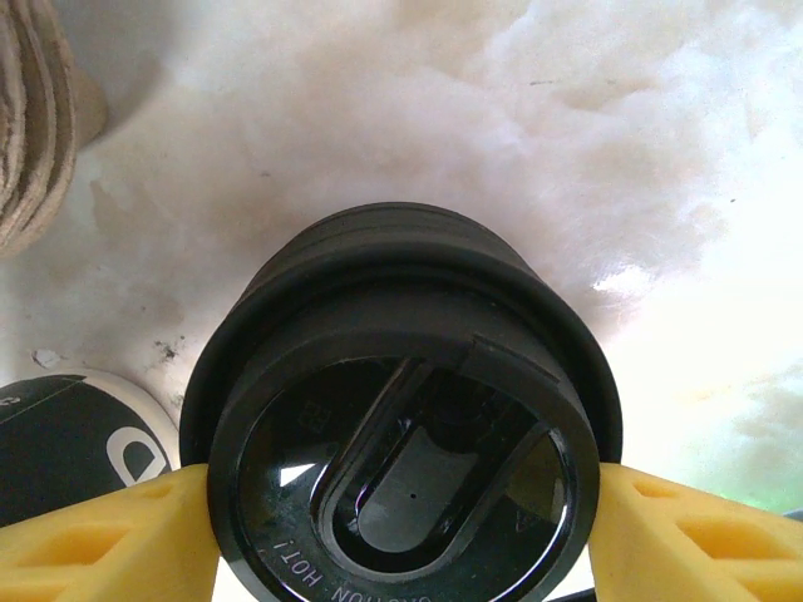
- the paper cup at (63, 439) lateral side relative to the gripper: Left
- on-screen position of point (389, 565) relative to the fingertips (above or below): Below
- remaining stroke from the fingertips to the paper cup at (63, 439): 2.8 centimetres
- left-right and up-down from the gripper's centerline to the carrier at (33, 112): Left: 6.1 centimetres / up: 6.6 centimetres
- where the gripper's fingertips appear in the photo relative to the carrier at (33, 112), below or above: Below
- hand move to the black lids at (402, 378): Left: 0.1 centimetres / up: 2.8 centimetres / back: 0.2 centimetres
